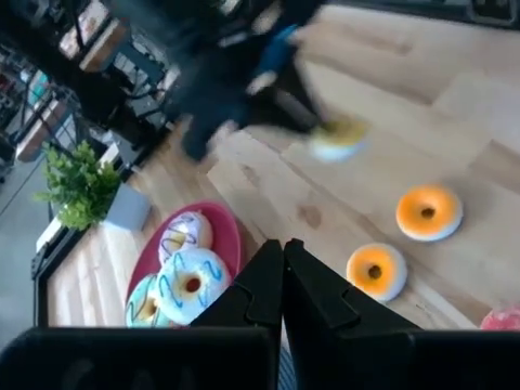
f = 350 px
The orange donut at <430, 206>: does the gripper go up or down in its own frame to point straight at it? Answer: Down.
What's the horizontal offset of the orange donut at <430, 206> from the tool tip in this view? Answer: Right: 13.4 cm.
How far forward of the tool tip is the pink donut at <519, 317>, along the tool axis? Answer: 8.3 cm.
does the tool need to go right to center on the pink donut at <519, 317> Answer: Yes.
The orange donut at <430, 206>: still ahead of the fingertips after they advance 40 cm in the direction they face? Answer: No.
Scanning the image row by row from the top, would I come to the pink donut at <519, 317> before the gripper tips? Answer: No.
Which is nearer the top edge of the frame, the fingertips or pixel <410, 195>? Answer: Pixel <410, 195>.
